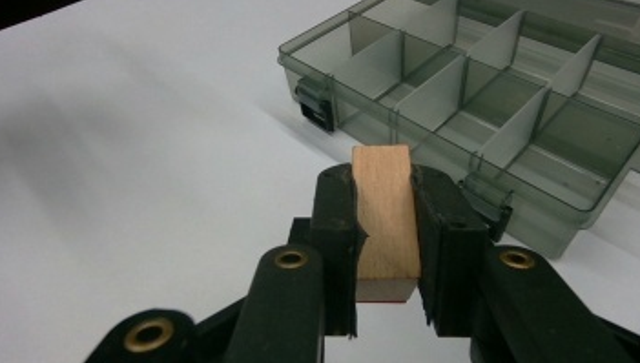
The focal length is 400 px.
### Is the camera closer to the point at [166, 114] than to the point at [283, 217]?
No

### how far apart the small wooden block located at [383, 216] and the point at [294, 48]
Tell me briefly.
19.8 cm or so.

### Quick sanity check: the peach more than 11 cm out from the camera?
I don't see the peach anywhere in the frame.

